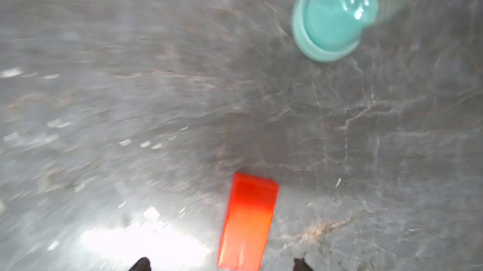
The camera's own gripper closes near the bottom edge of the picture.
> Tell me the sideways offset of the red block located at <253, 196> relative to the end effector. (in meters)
Right by 0.018 m
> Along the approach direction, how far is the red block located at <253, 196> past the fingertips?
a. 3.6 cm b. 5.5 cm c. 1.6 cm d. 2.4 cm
a. 3.6 cm
